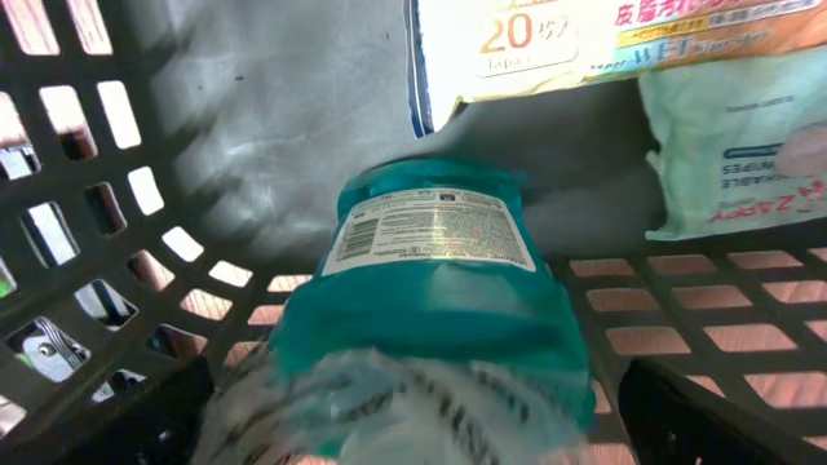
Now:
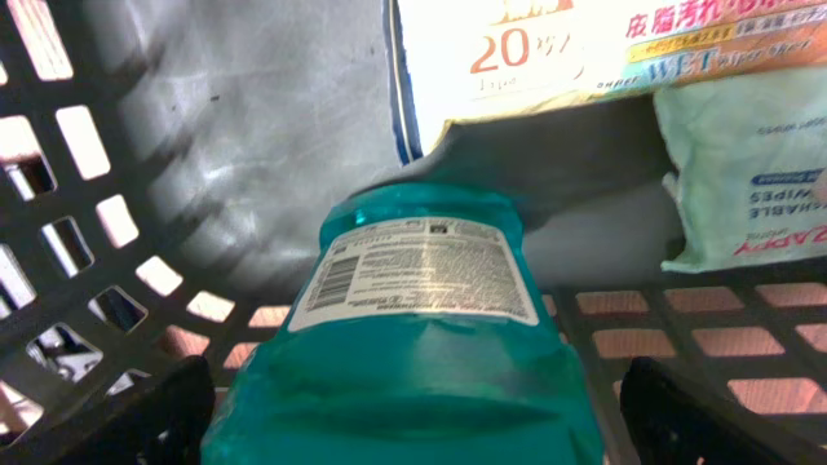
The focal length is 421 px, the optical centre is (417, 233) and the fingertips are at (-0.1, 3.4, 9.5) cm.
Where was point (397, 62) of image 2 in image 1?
[413, 44]
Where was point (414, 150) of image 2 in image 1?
[426, 125]
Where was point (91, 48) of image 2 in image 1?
[128, 27]
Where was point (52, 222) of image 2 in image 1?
[92, 186]
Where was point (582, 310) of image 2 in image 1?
[575, 273]
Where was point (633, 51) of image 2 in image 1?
[621, 37]
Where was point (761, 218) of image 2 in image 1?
[732, 189]
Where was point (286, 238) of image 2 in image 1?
[301, 212]
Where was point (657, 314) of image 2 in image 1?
[641, 277]
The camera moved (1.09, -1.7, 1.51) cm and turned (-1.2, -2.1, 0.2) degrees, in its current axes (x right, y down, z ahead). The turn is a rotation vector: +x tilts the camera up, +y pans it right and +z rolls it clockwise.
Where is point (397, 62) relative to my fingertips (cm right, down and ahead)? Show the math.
Same point in image 1: (413, 44)
Lens distortion: small
Without the rotation = (413, 44) rotated by (1.2, 2.1, -0.2) degrees = (428, 33)
Shift in x = 428 − 397 = 31 px
Pixels from centre = 428 − 417 = 11 px
Depth = (focal length × move right − pixels from centre × move ahead) / shift = (421 × 1.09 − 11 × 1.51) / 31 = (458.89 − 16.61) / 31 = 442.28 / 31 = 14.3 cm
Right of the camera = (x − centre x) × depth / focal length = (397 − 417) × 14.3 / 421 = -0.7 cm
Down from the camera = (y − centre y) × depth / focal length = (62 − 233) × 14.3 / 421 = -5.8 cm
Offset = (right, down, depth) − fingertips = (-0.7, -5.8, 14.3) − (-0.1, 3.4, 9.5) = (-0.6, -9.2, 4.8) cm
Between the fingers? no
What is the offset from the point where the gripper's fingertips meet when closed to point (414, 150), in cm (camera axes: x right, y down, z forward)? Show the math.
Same point in image 1: (426, 125)
Lens distortion: small
Without the rotation = (426, 125) rotated by (1.2, 2.1, -0.2) degrees = (441, 115)
Shift in y = 115 − 150 = -35 px
Pixels from centre = 115 − 233 = -118 px
Depth = (focal length × move down − pixels from centre × move ahead) / shift = (421 × (-1.7) − (-118) × 1.51) / (-35) = (-715.7 − (-178.18)) / (-35) = -537.52 / (-35) = 15.4 cm
Right of the camera = (x − centre x) × depth / focal length = (414 − 417) × 15.4 / 421 = -0.1 cm
Down from the camera = (y − centre y) × depth / focal length = (150 − 233) × 15.4 / 421 = -3.0 cm
Offset = (right, down, depth) − fingertips = (-0.1, -3.0, 15.4) − (-0.1, 3.4, 9.5) = (0.0, -6.4, 5.9) cm
Between the fingers? no
